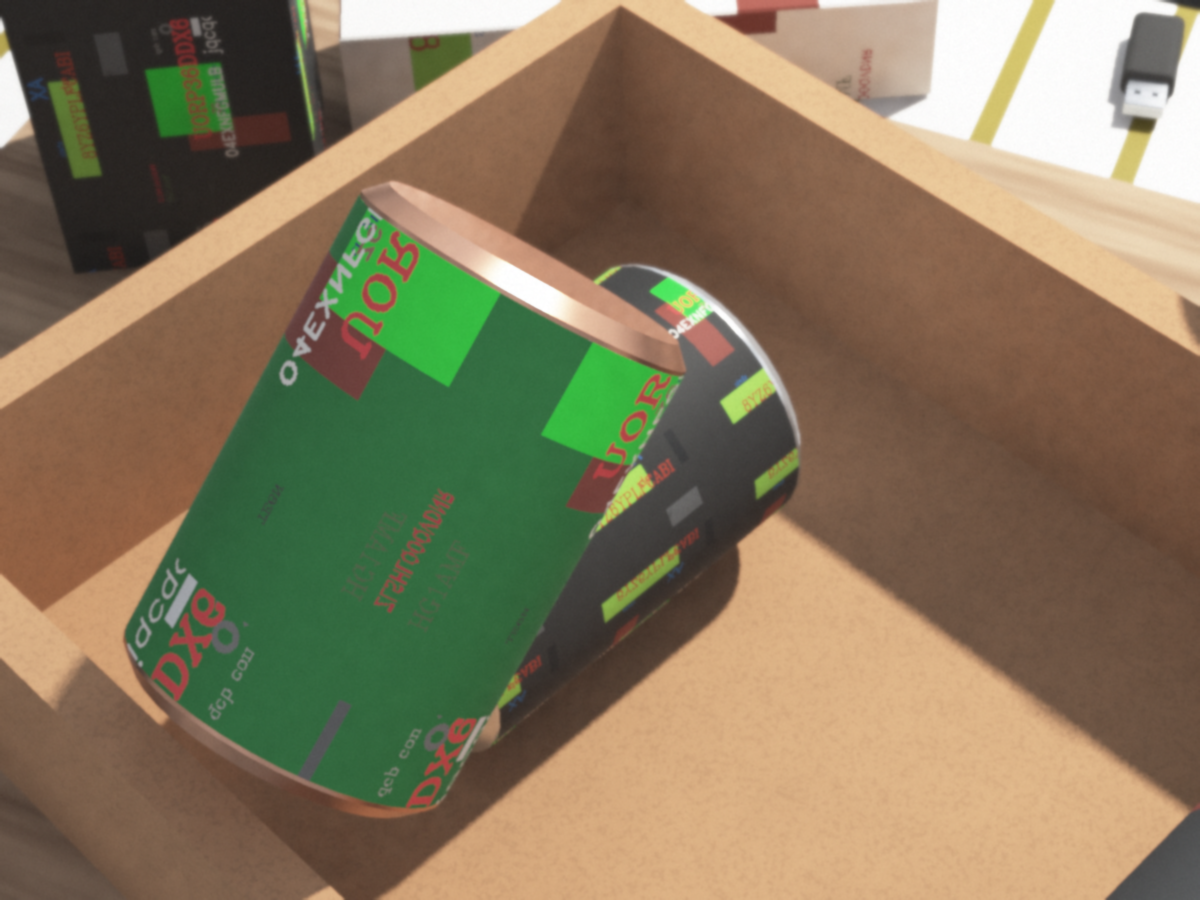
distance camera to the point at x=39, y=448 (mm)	568
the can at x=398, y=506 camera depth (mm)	440
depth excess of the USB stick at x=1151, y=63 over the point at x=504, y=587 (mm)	264
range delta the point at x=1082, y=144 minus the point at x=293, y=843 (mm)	155
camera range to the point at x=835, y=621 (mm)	590
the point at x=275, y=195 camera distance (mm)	596
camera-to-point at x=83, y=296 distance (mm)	681
